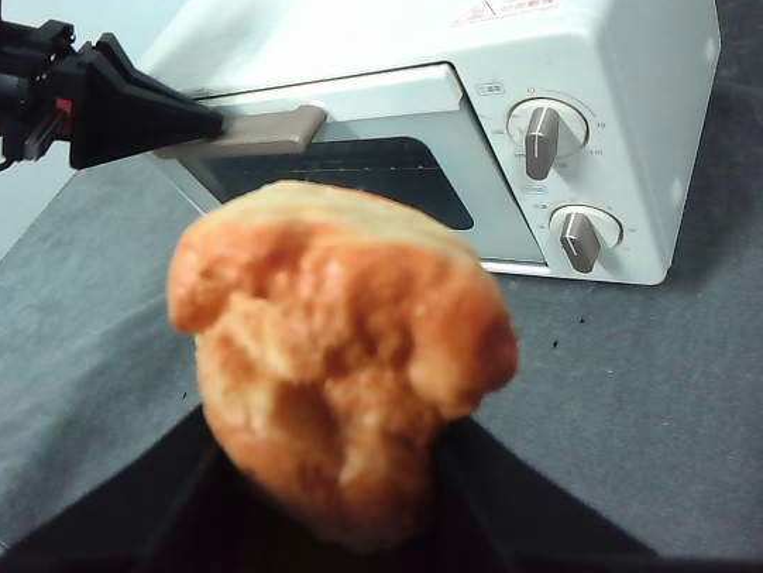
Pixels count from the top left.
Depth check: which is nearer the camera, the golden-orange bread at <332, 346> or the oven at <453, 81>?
The golden-orange bread
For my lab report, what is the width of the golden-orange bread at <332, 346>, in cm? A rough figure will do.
4 cm
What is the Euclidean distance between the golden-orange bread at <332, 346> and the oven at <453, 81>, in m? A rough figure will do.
0.25 m
